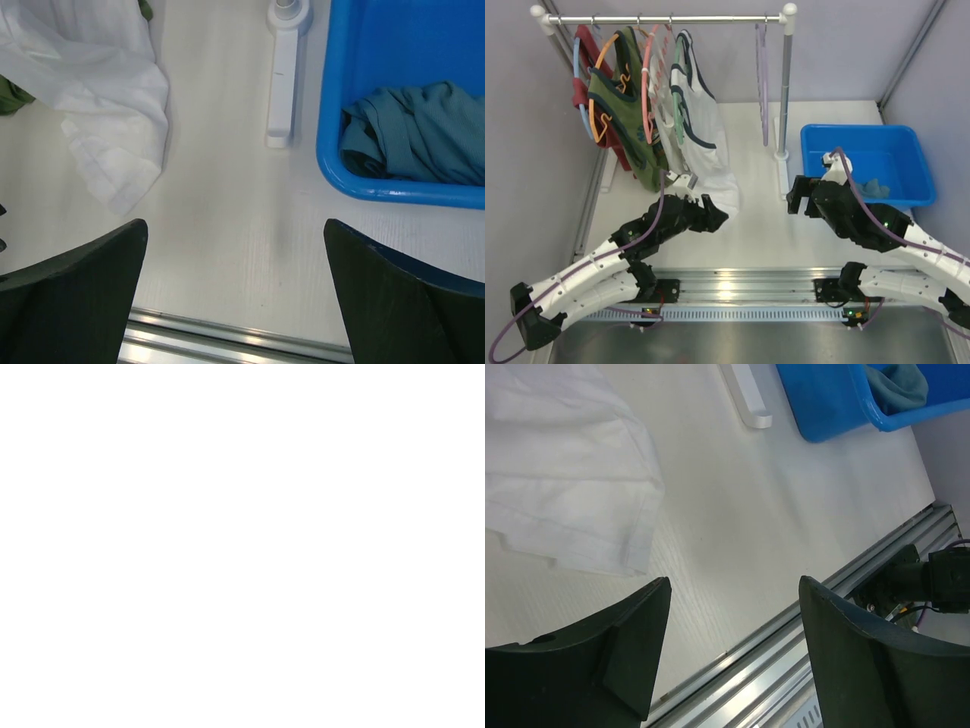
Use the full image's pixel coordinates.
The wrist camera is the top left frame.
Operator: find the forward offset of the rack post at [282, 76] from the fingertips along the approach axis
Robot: About 272mm.
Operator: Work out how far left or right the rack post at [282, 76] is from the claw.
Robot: Something like 56mm to the right.
